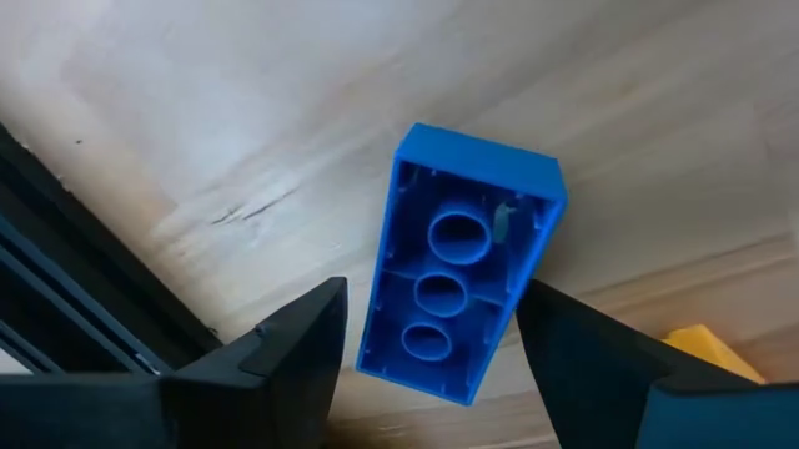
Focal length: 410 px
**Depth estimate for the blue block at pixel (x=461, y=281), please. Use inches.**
It's about 3.5in away.

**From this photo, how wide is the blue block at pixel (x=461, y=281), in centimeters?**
Around 3.2cm, I'd say.

